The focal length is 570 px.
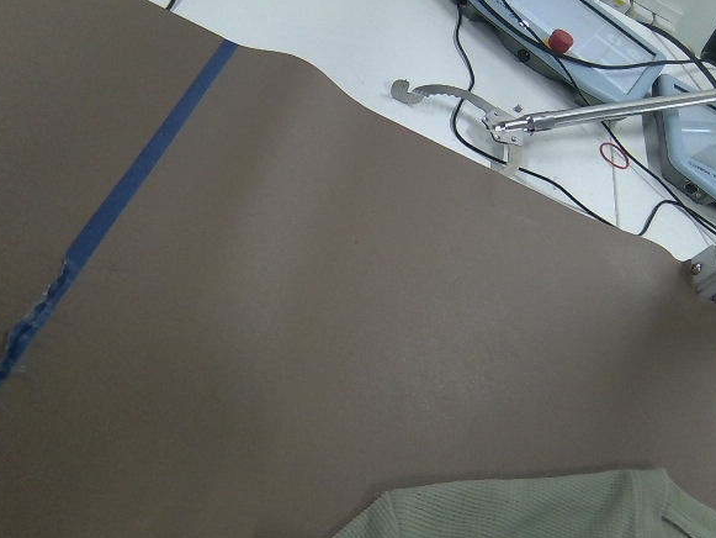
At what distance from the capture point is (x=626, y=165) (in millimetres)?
691

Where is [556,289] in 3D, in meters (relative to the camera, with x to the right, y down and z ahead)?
(0.127, 0.013, 0.367)

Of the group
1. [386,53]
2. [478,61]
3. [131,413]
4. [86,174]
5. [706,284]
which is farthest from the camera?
[478,61]

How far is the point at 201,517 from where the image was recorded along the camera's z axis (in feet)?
0.720

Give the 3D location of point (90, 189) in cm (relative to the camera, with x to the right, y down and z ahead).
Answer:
(-13.0, -3.9, 28.0)

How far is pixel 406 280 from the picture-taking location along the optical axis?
12.73 inches

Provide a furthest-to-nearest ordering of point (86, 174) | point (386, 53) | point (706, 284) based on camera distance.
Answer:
point (386, 53), point (706, 284), point (86, 174)

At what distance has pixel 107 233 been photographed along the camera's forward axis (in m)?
0.270

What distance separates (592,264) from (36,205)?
336 mm

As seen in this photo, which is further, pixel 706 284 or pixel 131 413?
pixel 706 284

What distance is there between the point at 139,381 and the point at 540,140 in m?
0.543

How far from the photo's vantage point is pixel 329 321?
289 millimetres

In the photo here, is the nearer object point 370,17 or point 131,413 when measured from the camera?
point 131,413

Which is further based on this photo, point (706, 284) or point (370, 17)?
point (370, 17)

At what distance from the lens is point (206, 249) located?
285mm

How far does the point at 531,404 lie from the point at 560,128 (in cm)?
46.3

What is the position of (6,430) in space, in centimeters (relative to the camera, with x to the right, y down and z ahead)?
(-13.0, 6.0, 21.1)

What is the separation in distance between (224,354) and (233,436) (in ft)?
0.123

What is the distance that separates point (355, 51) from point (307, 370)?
44.2 cm

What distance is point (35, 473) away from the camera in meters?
0.207

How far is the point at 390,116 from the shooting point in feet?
1.882

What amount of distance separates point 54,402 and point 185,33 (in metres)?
0.249

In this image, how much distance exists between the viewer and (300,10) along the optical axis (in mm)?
614
